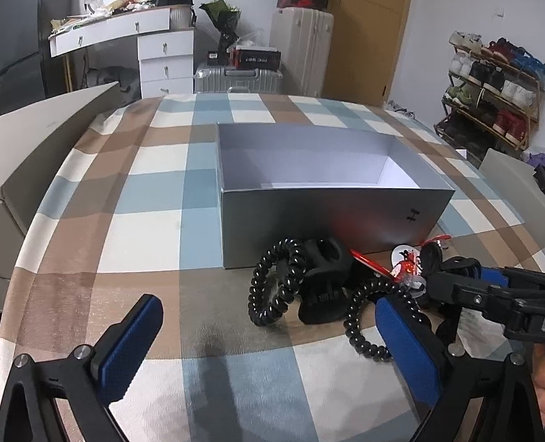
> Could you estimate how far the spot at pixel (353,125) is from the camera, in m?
Estimated at 0.421 meters.
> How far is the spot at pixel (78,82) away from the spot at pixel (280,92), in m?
Around 1.490 meters.
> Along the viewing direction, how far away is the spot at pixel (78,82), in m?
Depth: 1.244 meters.
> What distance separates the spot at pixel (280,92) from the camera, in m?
The spot at pixel (280,92) sits about 1.290 meters away.
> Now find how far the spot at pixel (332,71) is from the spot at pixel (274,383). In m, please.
2.264 meters or so.
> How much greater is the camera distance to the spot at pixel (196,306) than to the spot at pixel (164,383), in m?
Around 0.039 meters, I think.
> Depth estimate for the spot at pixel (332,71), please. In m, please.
Around 1.856 meters.
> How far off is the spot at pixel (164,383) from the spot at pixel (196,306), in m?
The distance is about 0.053 meters.
